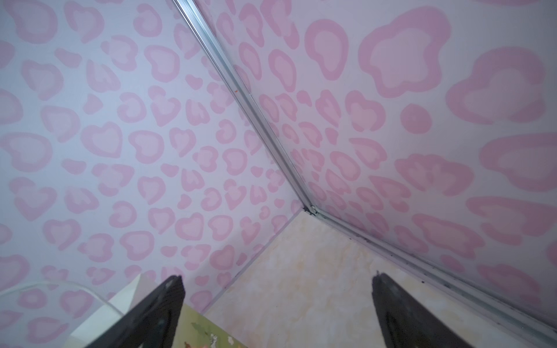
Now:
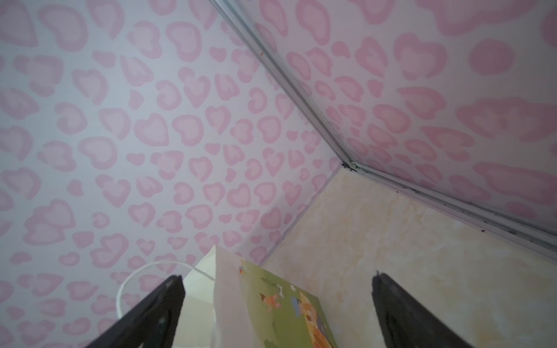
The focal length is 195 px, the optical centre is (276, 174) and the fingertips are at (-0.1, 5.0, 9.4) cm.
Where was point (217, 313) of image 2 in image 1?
out of view
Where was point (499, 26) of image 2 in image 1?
[420, 94]
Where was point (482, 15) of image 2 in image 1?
[408, 83]
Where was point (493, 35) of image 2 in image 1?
[416, 101]
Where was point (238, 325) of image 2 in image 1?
out of view
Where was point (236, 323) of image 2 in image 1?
out of view
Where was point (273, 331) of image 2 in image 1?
out of view
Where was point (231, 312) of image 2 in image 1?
out of view
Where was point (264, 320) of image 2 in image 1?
out of view
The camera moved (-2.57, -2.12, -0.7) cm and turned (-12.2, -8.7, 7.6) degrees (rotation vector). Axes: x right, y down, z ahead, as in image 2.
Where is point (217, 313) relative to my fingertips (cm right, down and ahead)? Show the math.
In image 1: out of view, so can't triangulate
Depth by eye: about 21.7 cm
Right of the camera: about -6.6 cm
Down from the camera: about 14.5 cm
Offset = (right, down, depth) - fingertips = (-6.6, 14.5, 21.7) - (-0.1, 5.0, 9.4) = (-6.5, 9.5, 12.3) cm
Between the fingers? no
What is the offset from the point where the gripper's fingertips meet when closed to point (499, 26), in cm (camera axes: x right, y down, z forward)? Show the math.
In image 1: (420, 94)
Lens distortion: small, but non-square pixels can throw off triangulation
Depth by eye: about 16.7 cm
Right of the camera: about 19.2 cm
Down from the camera: about -12.0 cm
Offset = (right, down, depth) - fingertips = (19.2, -12.0, 16.7) - (-0.1, 5.0, 9.4) = (19.3, -17.0, 7.3) cm
Between the fingers? no
